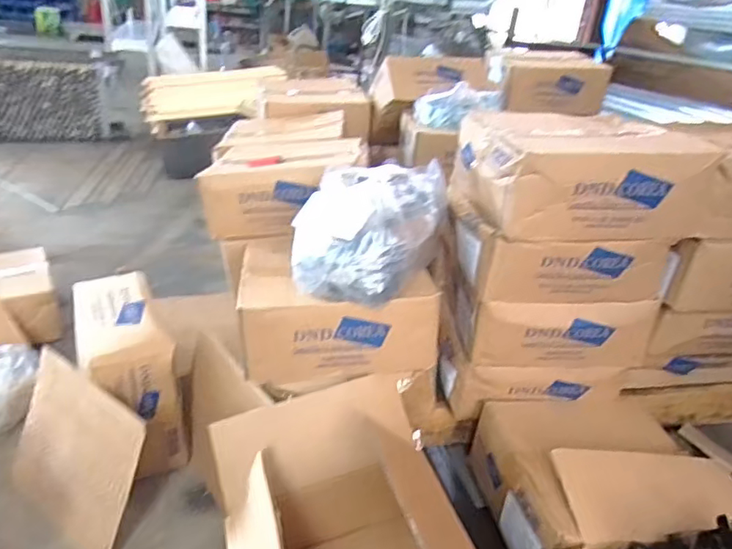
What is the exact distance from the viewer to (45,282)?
1.36m

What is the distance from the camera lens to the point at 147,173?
8.761 feet

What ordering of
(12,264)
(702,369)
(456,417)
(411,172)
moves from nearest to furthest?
(411,172) → (456,417) → (702,369) → (12,264)

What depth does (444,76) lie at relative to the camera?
1.65 meters

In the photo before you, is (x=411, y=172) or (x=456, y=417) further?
(x=456, y=417)

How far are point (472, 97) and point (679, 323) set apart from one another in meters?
0.81

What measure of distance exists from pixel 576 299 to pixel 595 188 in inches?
7.91

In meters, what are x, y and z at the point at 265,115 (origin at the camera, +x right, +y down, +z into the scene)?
(-0.293, -0.465, 1.591)

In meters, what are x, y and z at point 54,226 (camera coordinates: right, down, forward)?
(-1.150, -0.177, 2.008)

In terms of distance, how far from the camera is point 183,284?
5.821 ft

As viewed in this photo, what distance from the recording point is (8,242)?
1890 millimetres

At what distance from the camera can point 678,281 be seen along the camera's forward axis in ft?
3.02

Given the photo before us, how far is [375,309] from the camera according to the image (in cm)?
85.6

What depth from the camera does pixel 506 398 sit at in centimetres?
95.4

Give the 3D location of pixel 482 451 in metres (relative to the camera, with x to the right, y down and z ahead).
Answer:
(0.201, 0.303, 0.935)

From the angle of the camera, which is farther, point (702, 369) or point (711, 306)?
point (702, 369)

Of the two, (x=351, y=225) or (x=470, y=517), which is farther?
(x=470, y=517)

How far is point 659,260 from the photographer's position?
90.3 centimetres

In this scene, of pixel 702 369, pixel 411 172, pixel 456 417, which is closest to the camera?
pixel 411 172

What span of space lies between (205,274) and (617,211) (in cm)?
135.3

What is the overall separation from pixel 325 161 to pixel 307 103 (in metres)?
0.51

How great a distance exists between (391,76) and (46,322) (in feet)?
3.74

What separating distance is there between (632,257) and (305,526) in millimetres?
658
